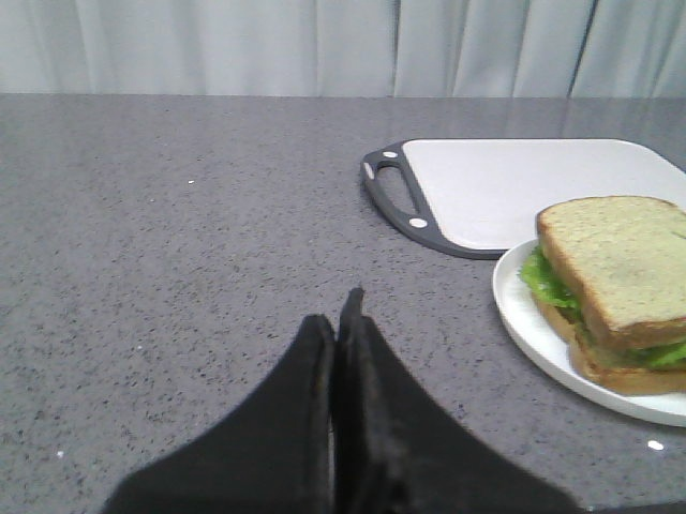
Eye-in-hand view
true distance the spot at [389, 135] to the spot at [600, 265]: 0.374 m
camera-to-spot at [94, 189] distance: 0.513 m
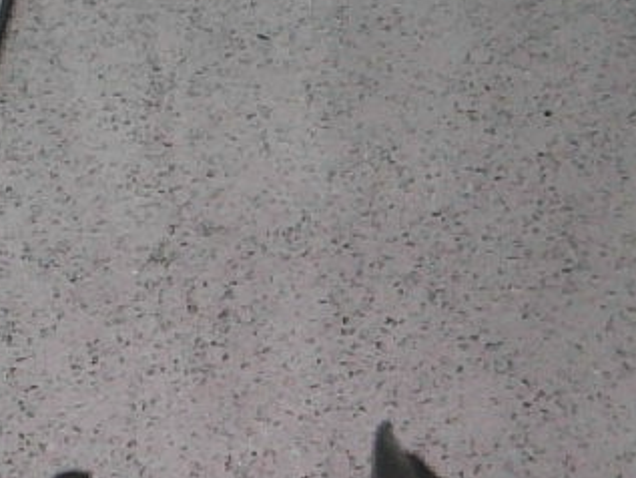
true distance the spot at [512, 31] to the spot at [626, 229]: 0.119 m
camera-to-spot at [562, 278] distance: 0.353 m
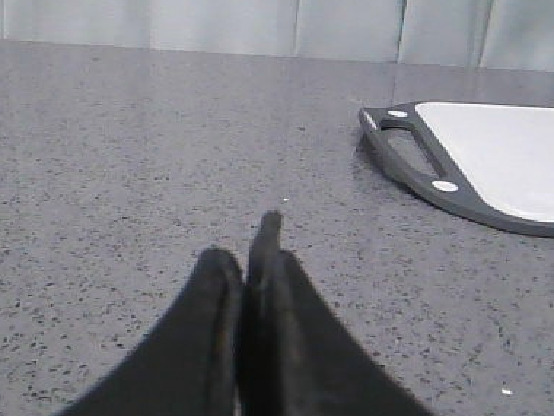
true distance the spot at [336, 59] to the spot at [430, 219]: 0.406 m
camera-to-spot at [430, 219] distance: 0.411 m
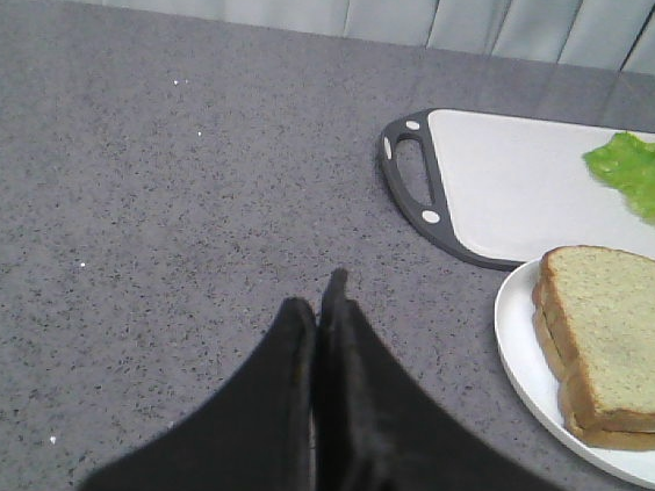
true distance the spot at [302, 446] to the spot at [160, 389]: 0.290 m
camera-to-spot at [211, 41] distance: 0.687 m
